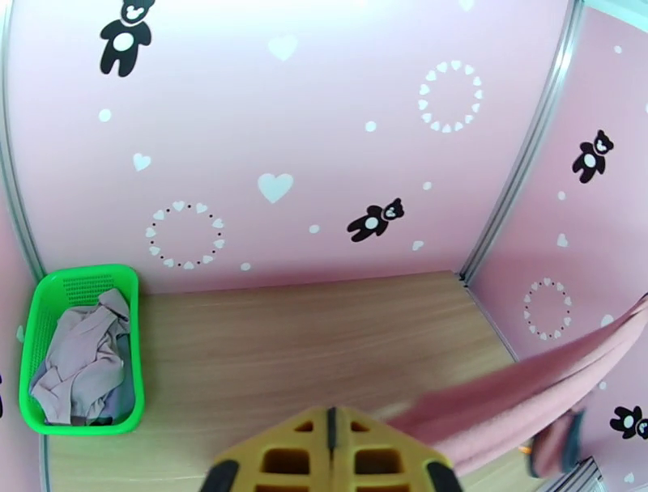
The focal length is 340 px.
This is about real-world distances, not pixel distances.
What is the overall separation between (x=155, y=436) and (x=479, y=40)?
0.986 m

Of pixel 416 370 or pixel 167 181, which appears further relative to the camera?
pixel 416 370

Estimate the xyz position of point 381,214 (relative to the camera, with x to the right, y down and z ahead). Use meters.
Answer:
(0.118, -0.089, 0.776)

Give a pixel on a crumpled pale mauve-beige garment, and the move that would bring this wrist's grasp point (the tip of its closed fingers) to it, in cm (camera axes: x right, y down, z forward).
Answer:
[77, 365], offset (-43.8, 14.5, 34.0)

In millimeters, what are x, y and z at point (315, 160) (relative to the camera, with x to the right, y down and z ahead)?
(-27, -176, 636)

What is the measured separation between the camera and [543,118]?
701mm

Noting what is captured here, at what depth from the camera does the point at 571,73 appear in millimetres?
596

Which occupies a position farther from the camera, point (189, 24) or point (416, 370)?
point (416, 370)

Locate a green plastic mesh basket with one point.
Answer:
(135, 356)

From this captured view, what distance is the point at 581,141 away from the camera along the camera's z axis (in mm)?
622

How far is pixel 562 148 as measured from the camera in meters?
0.680

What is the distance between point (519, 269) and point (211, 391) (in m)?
0.835

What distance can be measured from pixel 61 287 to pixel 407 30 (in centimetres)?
87.3

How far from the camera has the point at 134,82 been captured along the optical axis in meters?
0.420

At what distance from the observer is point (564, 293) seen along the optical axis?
2.321ft

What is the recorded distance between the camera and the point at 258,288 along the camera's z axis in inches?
31.26

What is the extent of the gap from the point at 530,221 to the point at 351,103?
0.589 metres

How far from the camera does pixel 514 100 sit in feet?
2.223

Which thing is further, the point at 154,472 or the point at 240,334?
the point at 240,334
